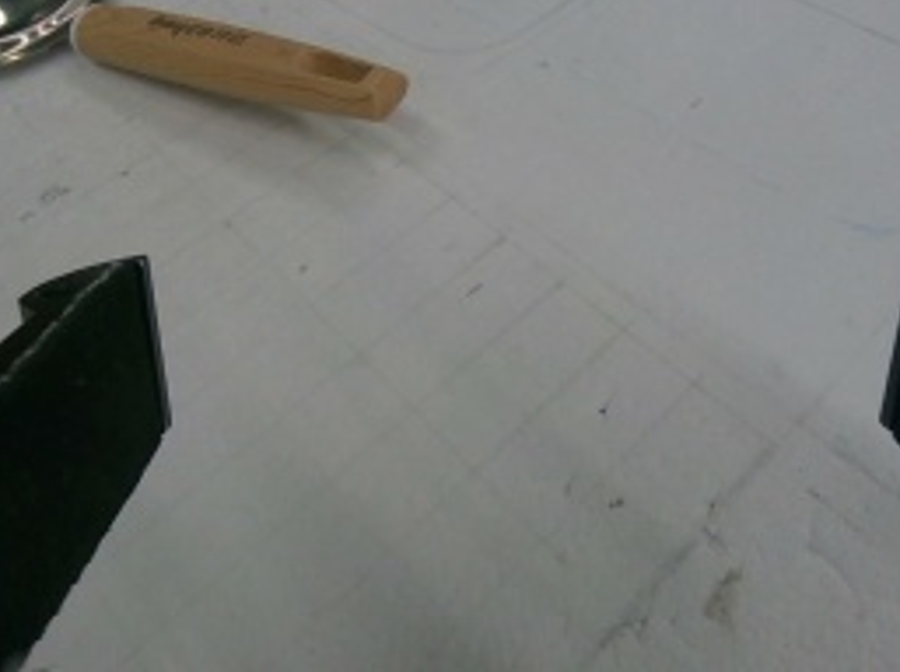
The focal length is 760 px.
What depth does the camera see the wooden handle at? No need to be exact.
22 centimeters
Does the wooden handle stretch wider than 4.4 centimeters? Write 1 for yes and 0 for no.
0
